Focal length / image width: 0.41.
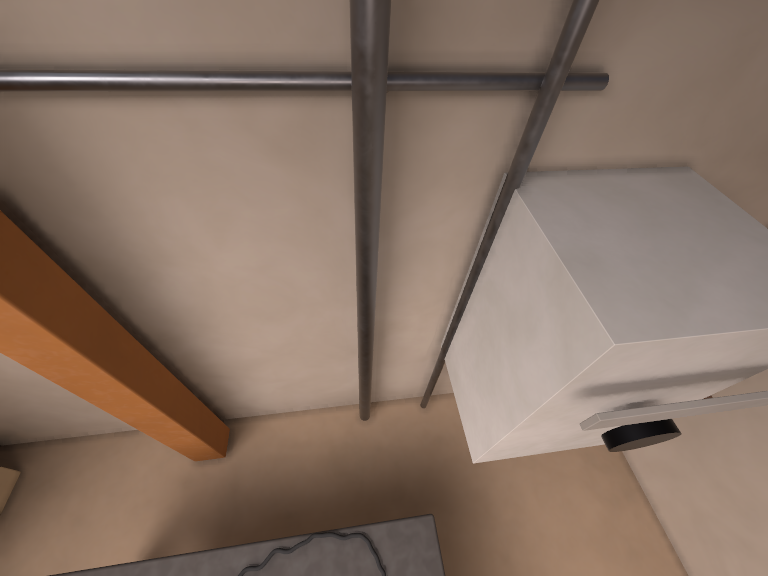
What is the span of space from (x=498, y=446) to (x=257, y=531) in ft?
4.74

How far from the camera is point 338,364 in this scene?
5.713ft

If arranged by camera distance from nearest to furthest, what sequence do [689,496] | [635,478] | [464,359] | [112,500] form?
1. [464,359]
2. [689,496]
3. [112,500]
4. [635,478]

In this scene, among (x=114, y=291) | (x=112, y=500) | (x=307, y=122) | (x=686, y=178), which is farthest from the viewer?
(x=112, y=500)

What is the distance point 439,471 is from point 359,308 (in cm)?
137.5

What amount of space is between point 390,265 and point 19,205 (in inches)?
39.81

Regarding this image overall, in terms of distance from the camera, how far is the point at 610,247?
0.77 metres

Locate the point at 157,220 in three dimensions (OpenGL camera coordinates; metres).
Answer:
(-0.627, 0.187, -0.918)

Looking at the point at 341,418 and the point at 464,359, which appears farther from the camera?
the point at 341,418

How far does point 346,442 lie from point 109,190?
1.80 m

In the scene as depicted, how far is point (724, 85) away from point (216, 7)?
1182mm

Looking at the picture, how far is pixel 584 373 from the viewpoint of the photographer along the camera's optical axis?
2.297ft

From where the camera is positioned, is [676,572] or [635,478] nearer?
[676,572]

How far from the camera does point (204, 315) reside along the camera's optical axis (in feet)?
4.17

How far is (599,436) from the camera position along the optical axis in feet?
4.22

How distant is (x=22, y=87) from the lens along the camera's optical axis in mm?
616

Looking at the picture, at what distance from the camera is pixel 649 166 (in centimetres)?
100.2

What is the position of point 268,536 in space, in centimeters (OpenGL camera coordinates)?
(-61.5, -132.3, -176.6)

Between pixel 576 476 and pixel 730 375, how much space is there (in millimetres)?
1502

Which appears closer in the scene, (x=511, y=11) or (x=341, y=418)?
(x=511, y=11)

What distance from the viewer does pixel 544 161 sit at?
0.94m

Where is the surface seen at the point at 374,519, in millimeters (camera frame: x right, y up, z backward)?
(-53, -1281, -1836)

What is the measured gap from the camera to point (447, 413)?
2221 mm
